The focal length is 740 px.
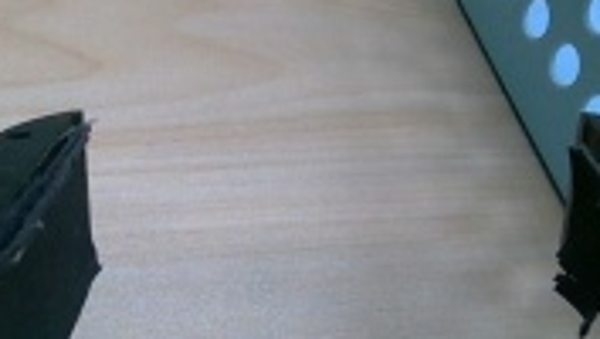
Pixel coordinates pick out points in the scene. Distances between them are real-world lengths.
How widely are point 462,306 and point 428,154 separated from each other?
0.039m

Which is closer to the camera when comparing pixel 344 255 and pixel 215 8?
pixel 344 255

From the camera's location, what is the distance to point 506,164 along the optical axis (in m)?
0.180

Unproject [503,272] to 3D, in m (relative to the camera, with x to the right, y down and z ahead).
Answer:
(0.043, 0.022, 0.160)

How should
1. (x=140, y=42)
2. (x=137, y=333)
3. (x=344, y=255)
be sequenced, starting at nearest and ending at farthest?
(x=137, y=333) < (x=344, y=255) < (x=140, y=42)

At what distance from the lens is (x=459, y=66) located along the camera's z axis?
0.198 meters

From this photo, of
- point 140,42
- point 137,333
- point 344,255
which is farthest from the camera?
point 140,42

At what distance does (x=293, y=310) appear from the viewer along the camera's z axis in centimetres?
14.1

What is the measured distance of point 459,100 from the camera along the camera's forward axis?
189 millimetres

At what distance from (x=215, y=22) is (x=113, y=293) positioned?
0.257ft

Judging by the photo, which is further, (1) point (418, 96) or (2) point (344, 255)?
(1) point (418, 96)

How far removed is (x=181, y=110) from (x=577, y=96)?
0.288ft

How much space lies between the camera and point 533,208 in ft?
0.570

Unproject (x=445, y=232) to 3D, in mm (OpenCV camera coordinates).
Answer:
(31, 13, 162)

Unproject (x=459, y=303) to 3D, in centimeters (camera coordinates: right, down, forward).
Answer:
(3.2, 2.7, 15.2)

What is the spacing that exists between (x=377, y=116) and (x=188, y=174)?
0.051m

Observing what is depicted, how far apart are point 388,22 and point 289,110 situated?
0.048m

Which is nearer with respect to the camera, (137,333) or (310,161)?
(137,333)

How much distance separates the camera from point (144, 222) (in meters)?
0.144

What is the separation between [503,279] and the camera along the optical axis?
0.159 m

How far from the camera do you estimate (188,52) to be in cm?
17.4

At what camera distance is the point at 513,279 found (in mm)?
160
